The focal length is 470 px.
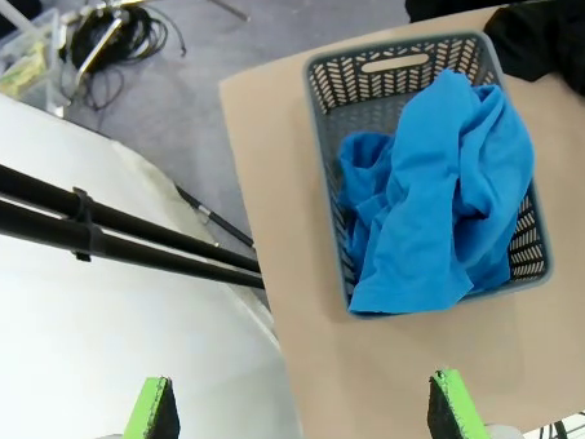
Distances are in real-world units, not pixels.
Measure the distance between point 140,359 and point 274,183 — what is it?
382 millimetres

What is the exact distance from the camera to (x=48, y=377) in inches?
20.46

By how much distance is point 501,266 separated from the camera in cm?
47.5

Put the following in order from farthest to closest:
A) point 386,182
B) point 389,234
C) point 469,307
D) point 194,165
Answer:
point 194,165 > point 469,307 > point 386,182 > point 389,234

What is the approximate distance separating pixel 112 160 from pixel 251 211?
1.106 metres

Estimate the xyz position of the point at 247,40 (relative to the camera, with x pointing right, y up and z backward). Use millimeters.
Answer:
(-179, 683, -1702)

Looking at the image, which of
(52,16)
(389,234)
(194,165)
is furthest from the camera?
(52,16)

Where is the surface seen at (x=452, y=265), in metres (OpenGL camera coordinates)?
(0.138, -0.039, -0.386)

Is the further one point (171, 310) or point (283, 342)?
point (171, 310)

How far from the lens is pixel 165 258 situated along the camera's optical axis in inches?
22.02

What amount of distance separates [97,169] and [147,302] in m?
0.609

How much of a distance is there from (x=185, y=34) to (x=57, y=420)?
1.636 meters

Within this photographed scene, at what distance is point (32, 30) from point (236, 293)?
1623 millimetres

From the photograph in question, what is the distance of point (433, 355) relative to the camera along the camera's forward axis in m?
0.551

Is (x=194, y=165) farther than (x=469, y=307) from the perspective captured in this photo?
Yes

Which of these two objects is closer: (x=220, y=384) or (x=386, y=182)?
(x=386, y=182)

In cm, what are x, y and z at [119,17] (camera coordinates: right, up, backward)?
(-70.6, 82.0, -169.1)

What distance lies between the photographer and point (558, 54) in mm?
561

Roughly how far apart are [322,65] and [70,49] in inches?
71.06

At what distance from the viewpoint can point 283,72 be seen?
0.664m

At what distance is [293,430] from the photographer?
48.72 inches

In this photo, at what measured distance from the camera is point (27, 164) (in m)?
0.977

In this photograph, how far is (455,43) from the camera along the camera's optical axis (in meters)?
0.510
